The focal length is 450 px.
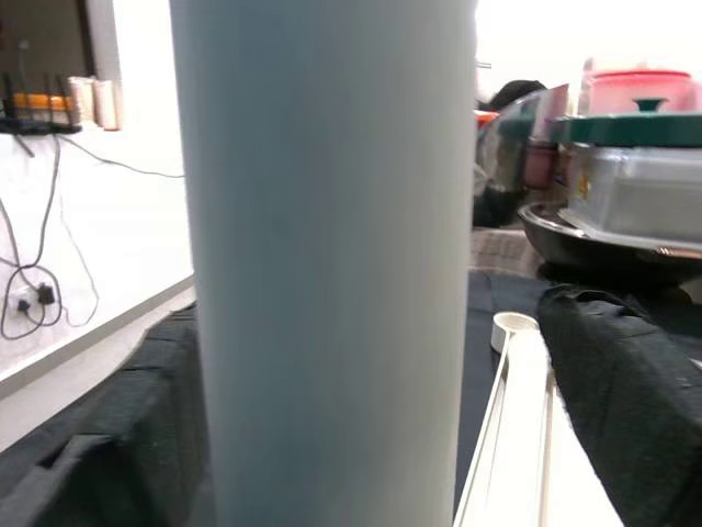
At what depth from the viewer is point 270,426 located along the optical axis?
2.51 inches

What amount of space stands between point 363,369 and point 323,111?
0.04 meters

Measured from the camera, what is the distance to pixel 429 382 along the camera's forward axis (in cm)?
7.0

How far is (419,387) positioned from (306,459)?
0.066 feet

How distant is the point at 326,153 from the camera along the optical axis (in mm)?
61

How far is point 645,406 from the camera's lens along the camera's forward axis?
66 millimetres

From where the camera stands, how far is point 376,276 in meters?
0.07

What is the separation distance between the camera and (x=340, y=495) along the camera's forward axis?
66 millimetres

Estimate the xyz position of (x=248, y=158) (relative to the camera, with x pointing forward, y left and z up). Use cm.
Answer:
(6.2, 1.4, 1.4)

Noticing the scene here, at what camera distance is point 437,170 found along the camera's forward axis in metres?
0.07

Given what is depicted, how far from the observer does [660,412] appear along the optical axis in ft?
0.21

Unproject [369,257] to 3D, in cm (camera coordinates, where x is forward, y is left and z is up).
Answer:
(6.4, -0.3, 0.0)

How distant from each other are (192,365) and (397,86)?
56 mm

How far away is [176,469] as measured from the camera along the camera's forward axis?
6.9 cm

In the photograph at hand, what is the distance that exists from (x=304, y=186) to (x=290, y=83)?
0.01 metres

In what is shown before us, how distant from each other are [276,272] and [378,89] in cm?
2.9

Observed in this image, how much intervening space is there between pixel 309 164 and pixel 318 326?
2.3 cm

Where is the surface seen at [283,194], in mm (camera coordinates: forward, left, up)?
(62, 9, 9)
